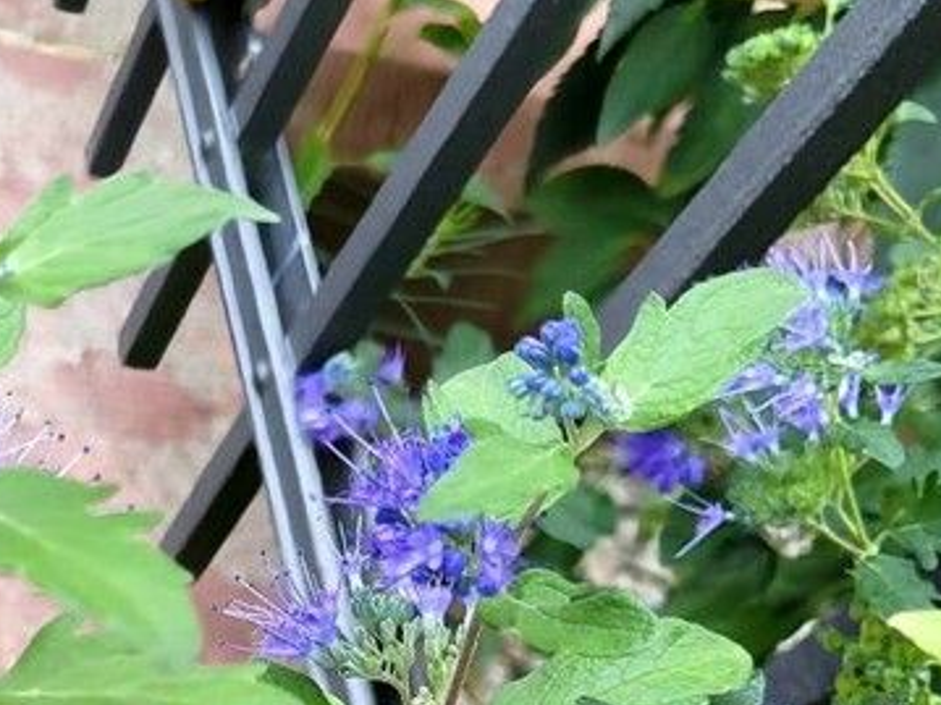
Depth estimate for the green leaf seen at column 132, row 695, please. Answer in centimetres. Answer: 37.6 cm
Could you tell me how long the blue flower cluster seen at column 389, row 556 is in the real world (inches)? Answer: 1.9 in
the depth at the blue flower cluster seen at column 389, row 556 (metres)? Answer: 0.461 m
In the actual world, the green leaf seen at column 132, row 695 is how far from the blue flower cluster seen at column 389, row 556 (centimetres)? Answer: 9.7 cm
